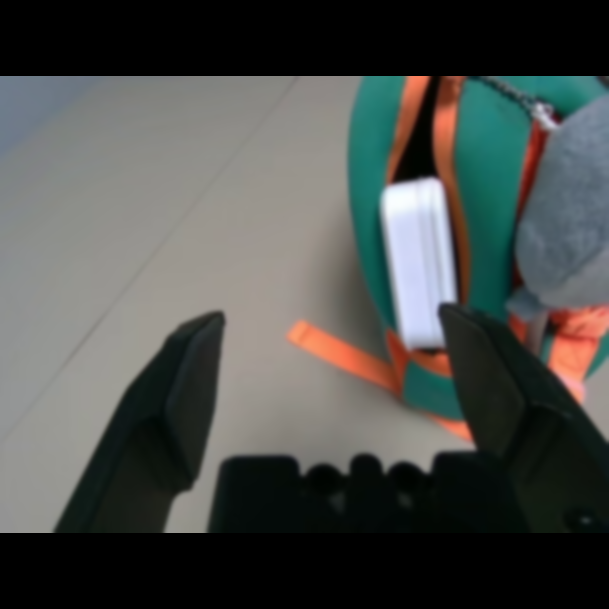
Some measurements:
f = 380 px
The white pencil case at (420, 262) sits 179 mm from the camera.
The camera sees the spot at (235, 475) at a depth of 61 mm.
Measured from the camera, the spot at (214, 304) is 430 mm away.
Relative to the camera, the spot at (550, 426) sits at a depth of 75 mm.
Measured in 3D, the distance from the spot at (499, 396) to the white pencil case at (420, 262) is 101 mm.
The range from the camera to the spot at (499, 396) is 89 mm.
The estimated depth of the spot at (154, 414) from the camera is 78 mm.
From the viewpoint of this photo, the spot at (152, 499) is 80 mm away.
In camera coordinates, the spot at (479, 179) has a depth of 164 mm.
